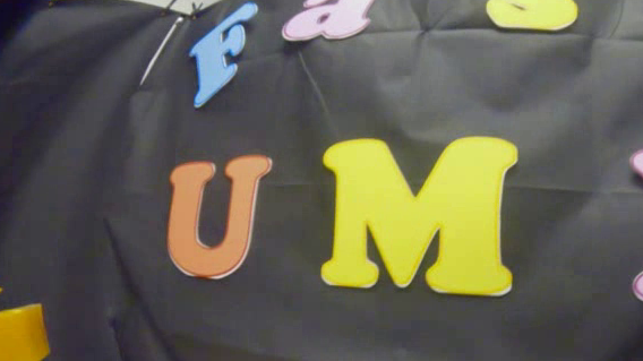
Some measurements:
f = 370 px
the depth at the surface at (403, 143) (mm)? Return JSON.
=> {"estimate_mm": 654}
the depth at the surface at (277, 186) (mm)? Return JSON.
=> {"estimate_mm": 759}
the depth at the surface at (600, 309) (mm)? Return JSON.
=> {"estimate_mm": 407}
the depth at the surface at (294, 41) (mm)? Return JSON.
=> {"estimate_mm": 863}
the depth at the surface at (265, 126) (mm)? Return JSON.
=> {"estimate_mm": 820}
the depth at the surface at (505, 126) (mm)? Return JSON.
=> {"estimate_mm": 578}
